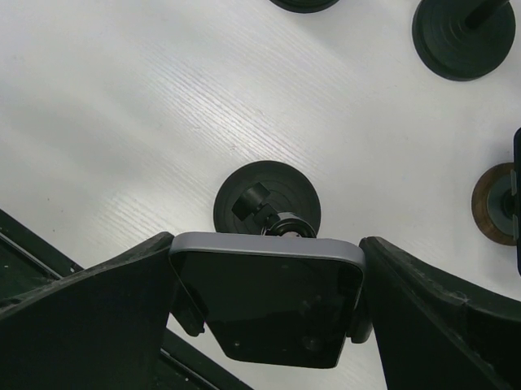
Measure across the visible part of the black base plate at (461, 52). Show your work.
Real size ≈ 10.9 cm
Edge pixels: (413, 40), (513, 40)
Apparent size = 513 − 413 = 100 px
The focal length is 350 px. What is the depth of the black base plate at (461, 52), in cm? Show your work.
Depth = focal length × real size ÷ apparent size = 350 × 10.9 ÷ 100 = 38.1 cm
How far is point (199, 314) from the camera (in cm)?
15.2
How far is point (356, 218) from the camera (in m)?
0.386
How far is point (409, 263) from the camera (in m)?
0.103
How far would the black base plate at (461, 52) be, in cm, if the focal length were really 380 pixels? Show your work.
Depth = focal length × real size ÷ apparent size = 380 × 10.9 ÷ 100 = 41.4 cm
